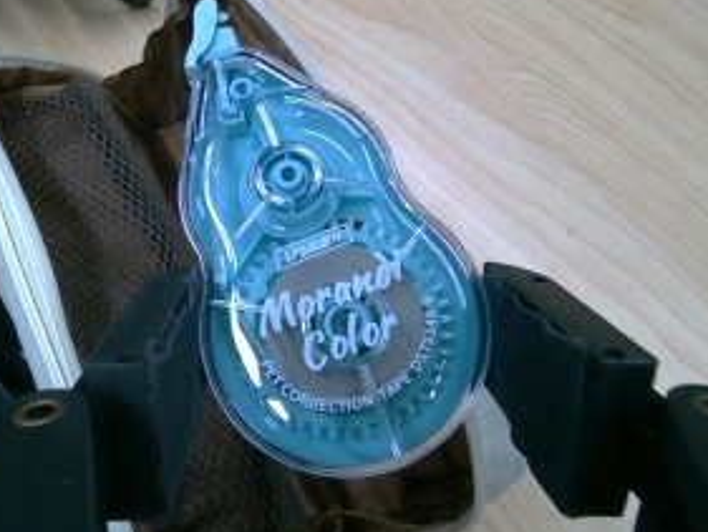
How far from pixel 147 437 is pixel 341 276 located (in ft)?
0.122

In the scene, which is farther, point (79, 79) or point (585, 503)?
point (79, 79)

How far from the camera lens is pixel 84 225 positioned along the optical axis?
0.182 m

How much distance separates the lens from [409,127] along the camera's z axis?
0.281 metres

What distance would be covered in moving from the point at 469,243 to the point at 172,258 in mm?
137

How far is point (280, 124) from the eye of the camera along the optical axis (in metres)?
0.089

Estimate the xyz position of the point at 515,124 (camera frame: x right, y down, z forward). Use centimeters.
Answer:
(8.0, -7.1, 28.5)

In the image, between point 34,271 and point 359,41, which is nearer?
point 34,271

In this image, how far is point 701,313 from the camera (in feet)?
0.833

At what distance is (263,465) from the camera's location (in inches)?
6.25

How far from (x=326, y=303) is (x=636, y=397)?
1.69 inches

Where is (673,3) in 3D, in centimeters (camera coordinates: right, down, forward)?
(17.5, -14.5, 32.0)

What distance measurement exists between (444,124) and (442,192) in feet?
0.129

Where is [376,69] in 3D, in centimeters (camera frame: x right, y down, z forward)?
(1.1, -10.5, 29.4)

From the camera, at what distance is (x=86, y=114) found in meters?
0.203

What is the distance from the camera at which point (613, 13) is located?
0.316m

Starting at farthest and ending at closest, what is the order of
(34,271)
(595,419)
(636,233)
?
1. (636,233)
2. (34,271)
3. (595,419)

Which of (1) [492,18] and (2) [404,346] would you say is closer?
(2) [404,346]

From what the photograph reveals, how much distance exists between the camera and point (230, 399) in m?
0.086

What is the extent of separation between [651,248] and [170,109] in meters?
0.233

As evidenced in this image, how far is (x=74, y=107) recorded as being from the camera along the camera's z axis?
0.203 metres

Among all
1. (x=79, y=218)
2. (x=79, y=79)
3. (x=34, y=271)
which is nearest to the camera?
(x=34, y=271)
